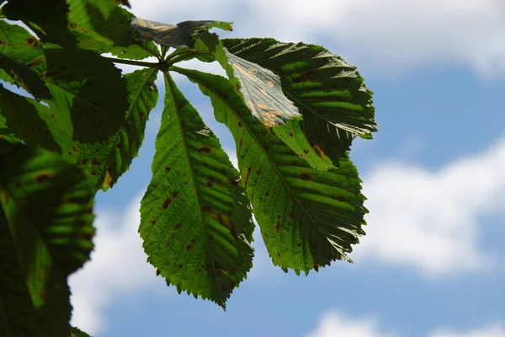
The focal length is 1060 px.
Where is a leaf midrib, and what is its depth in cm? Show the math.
Location: (192, 179)
Endpoints: (167, 72), (220, 304)
Apparent size = √((220 - 167)² + (304 - 72)²) = 238 px
True size ≈ 17.5 cm
Depth = focal length × true size / apparent size = 1060 × 17.5 / 238 = 77.9 cm
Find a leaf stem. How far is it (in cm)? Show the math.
Location: (138, 63)
Endpoints: (102, 56), (167, 66)
Apparent size = √((167 - 102)² + (66 - 56)²) = 66 px
True size ≈ 4.7 cm
Depth = focal length × true size / apparent size = 1060 × 4.7 / 66 = 75.5 cm
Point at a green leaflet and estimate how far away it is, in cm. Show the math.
Location: (194, 207)
Endpoints: (166, 74), (211, 300)
Apparent size = √((211 - 166)² + (300 - 74)²) = 230 px
True size ≈ 16.9 cm
Depth = focal length × true size / apparent size = 1060 × 16.9 / 230 = 77.9 cm
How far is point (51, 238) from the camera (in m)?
0.550
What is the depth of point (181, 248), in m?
0.790
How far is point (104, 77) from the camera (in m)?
0.649
